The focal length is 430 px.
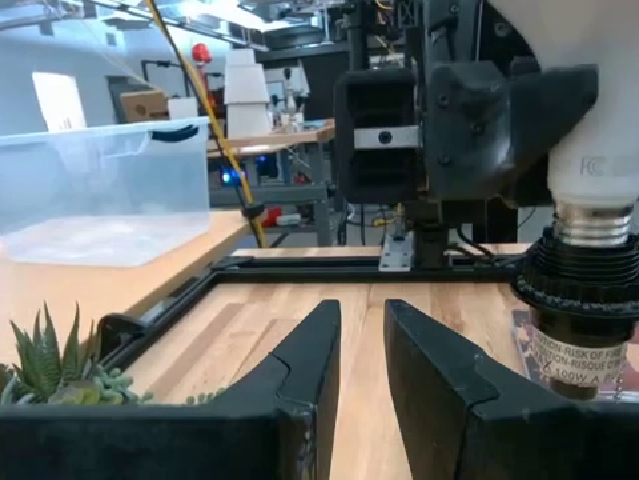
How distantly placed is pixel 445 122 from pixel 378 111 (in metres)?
0.042

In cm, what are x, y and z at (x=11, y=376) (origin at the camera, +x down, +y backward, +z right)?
(10.9, -34.3, -24.5)

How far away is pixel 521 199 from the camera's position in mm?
204

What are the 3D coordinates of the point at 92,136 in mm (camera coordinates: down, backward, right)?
(-175, -732, -384)

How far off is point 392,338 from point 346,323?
48.6 centimetres

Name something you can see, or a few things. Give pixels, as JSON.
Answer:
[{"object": "black socket", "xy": [587, 280]}]

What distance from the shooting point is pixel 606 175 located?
0.569 feet

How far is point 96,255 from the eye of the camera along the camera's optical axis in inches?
32.59

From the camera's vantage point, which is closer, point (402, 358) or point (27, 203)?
point (402, 358)

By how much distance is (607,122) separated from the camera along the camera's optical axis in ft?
0.548

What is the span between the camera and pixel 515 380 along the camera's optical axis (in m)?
0.063

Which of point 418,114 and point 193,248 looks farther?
point 193,248

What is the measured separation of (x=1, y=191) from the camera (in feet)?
2.674

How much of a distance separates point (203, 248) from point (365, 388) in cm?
54.3

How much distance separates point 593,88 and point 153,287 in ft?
2.221

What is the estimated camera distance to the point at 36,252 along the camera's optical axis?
33.91 inches

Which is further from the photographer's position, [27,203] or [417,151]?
[27,203]

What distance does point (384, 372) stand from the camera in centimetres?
46.1
